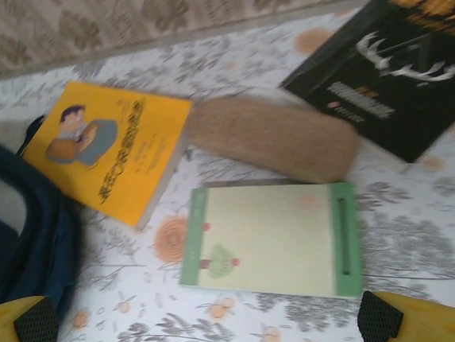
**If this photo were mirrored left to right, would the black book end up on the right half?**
no

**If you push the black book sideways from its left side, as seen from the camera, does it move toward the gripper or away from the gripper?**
away from the gripper

